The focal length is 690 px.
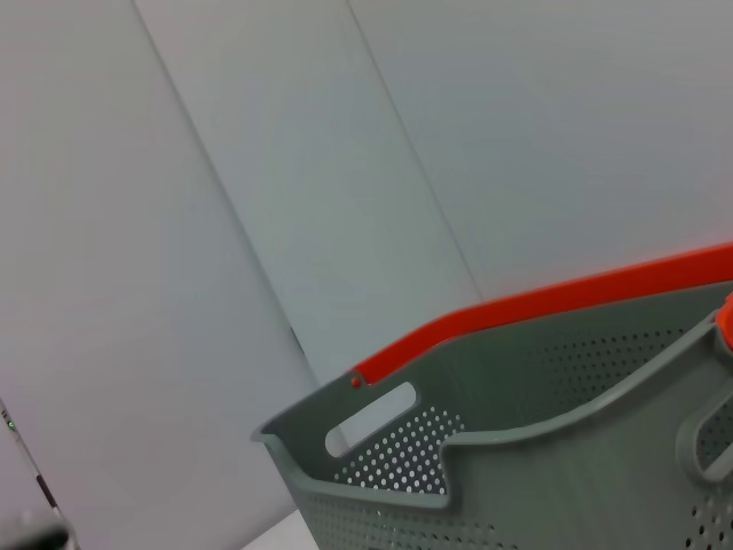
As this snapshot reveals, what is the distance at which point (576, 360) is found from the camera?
0.603 m

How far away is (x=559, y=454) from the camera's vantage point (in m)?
0.306

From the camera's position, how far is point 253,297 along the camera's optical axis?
100.5 centimetres

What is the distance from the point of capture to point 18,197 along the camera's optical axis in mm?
889

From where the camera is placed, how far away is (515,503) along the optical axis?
331 millimetres

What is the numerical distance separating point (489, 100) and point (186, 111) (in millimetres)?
547

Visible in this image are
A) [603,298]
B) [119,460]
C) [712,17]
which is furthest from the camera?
[119,460]

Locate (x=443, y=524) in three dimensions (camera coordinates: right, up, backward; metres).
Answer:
(0.038, -0.135, -0.383)

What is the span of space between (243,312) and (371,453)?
0.409 m

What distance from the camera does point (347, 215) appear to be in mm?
813

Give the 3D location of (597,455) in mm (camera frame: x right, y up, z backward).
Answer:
(98, -78, -306)

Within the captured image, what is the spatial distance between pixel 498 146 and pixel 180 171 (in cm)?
53.9

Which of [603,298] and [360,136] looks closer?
[603,298]

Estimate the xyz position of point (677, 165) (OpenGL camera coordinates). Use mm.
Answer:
(213, 78, -490)

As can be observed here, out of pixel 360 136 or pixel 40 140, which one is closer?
pixel 360 136

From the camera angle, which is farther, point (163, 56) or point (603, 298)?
point (163, 56)

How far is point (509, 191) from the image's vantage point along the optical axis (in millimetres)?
615

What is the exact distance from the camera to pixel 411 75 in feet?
2.131

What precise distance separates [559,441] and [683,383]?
74mm

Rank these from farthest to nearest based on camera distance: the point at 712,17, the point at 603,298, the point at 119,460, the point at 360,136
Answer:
the point at 119,460
the point at 360,136
the point at 603,298
the point at 712,17

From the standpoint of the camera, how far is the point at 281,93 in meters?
0.816

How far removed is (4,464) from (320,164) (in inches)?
20.67

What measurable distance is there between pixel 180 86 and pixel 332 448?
56.3cm
